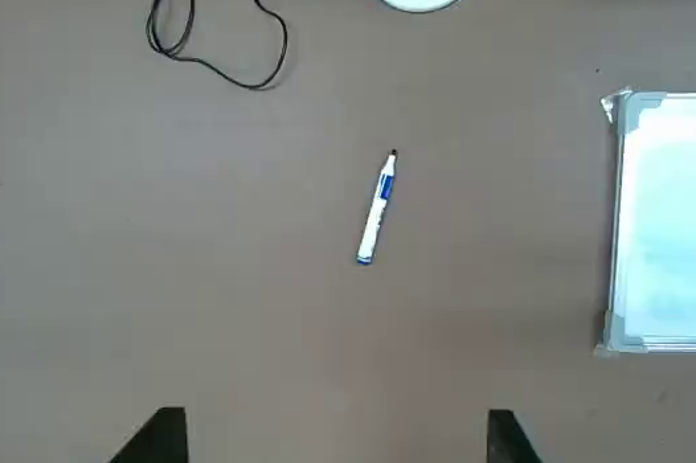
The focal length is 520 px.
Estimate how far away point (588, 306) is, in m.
0.605
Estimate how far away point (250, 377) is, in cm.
63.2
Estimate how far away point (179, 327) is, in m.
0.629
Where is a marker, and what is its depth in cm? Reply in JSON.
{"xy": [376, 209], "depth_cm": 59.4}
